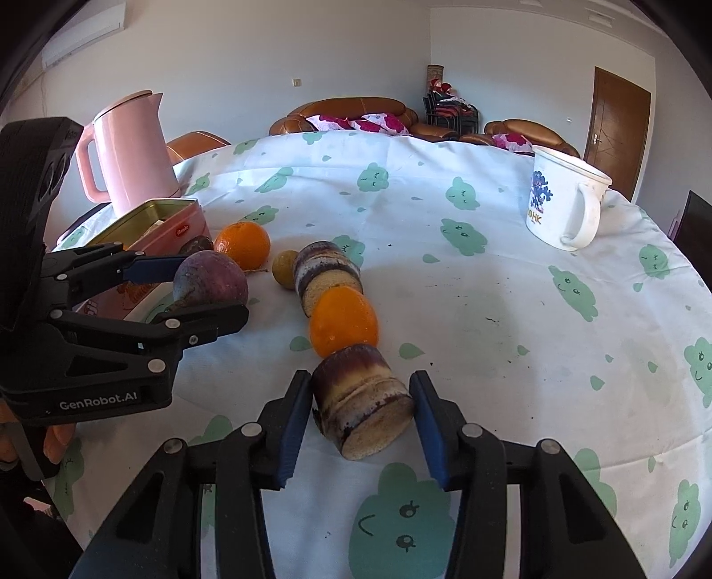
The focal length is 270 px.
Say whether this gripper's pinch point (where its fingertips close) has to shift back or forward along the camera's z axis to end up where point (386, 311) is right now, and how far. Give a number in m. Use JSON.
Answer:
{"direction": "forward", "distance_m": 0.042}

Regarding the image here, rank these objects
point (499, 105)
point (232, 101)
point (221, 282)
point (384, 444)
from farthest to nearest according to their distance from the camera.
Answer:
point (499, 105) > point (232, 101) > point (221, 282) > point (384, 444)

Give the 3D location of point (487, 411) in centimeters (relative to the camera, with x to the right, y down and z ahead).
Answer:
(6.4, 5.2, 11.9)

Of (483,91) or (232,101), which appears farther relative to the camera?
(483,91)

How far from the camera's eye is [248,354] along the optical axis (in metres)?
0.15

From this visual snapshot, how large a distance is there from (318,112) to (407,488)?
2953 mm

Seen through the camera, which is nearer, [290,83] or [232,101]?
[232,101]

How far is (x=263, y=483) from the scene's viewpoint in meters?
0.06

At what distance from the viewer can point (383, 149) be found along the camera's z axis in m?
0.34

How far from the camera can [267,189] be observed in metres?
0.35

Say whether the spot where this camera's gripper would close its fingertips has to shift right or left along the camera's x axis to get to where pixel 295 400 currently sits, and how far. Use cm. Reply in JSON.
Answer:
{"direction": "left", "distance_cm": 2.3}

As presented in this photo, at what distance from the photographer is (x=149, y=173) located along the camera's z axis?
1.022 feet

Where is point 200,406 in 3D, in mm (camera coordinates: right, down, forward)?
(-86, 54, 122)

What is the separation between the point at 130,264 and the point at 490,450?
20.1 cm

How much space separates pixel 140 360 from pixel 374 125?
2.90 meters

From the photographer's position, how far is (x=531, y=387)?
125 millimetres

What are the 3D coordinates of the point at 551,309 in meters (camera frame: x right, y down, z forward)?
(0.143, 0.002, 0.167)

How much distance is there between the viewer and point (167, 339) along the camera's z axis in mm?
92

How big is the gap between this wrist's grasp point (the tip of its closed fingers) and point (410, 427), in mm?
32

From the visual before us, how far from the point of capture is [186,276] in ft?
0.44

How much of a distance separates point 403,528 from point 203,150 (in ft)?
5.04

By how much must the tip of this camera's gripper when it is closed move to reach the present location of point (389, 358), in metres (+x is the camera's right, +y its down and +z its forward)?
(0.015, -0.009, 0.016)

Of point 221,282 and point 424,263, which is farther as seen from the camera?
point 424,263

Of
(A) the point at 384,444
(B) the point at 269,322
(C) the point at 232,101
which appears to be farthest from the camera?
(C) the point at 232,101

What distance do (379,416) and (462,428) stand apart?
3.0cm

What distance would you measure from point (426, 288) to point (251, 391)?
13.0cm

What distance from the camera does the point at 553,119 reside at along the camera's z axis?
228.9 centimetres
